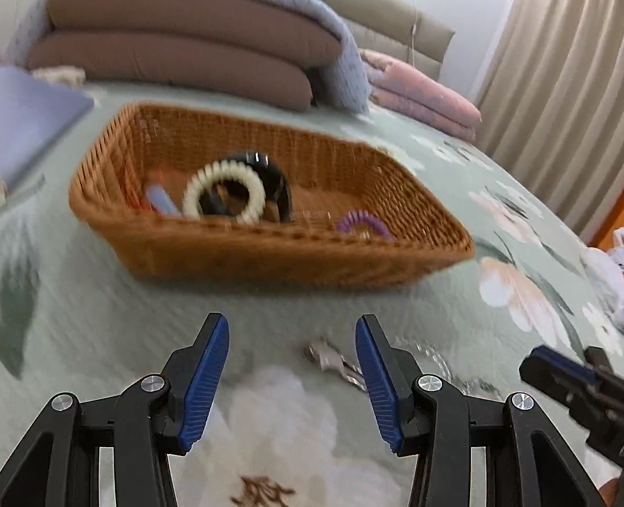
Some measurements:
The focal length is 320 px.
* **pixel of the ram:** Not in this picture.
* **the wicker basket at column 217, row 244 observed depth:** 14.4 centimeters.
* **distance camera to the spot at column 472, row 123:** 134.5 centimeters.
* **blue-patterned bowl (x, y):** Blue-patterned bowl not visible.
